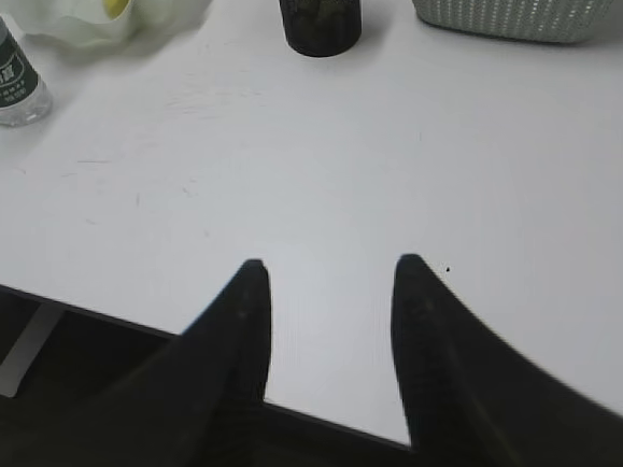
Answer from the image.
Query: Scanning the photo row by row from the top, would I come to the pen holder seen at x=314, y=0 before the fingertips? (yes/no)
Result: Yes
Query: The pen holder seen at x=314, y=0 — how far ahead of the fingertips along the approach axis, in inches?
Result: ~15.2in
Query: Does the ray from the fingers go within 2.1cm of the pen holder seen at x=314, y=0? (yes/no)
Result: No
